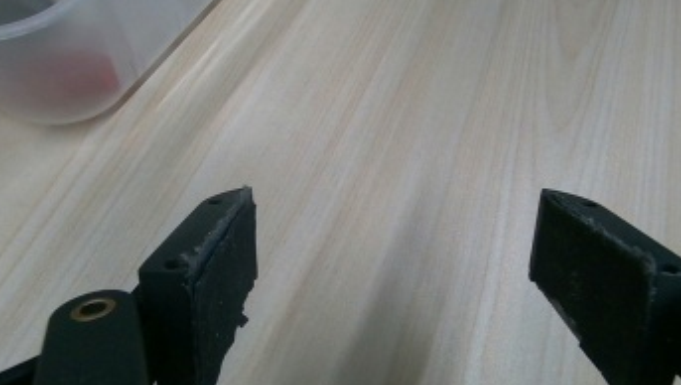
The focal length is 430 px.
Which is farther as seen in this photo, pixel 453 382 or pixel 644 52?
pixel 644 52

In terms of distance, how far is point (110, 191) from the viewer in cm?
14.4

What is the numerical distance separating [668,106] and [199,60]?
0.202m

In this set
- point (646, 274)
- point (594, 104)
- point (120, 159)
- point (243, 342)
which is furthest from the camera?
point (594, 104)

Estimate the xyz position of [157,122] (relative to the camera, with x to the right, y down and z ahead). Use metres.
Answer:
(-0.065, -0.025, 0.156)

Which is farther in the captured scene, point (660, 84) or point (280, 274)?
point (660, 84)

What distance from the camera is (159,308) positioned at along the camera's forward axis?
6.5 cm

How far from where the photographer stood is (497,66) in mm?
185

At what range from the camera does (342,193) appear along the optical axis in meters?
0.152

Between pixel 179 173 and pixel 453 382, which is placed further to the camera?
pixel 179 173

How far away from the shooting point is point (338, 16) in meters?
0.188

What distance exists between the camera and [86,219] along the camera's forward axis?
0.456 feet

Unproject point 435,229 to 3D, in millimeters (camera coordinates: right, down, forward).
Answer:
(33, 13, 149)

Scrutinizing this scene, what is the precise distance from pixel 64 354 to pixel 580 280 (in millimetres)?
83

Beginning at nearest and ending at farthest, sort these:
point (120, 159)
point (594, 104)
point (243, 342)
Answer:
point (243, 342), point (120, 159), point (594, 104)

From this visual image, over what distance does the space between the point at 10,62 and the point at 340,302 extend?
0.109m

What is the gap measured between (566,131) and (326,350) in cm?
12.9

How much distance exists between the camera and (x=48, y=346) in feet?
0.185

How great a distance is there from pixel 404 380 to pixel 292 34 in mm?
139

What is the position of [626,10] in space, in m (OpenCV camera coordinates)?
(0.145, -0.092, 0.210)

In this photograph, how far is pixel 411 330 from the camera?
0.134 m

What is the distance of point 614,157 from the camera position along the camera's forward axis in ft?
0.558

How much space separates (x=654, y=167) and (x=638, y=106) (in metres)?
0.031
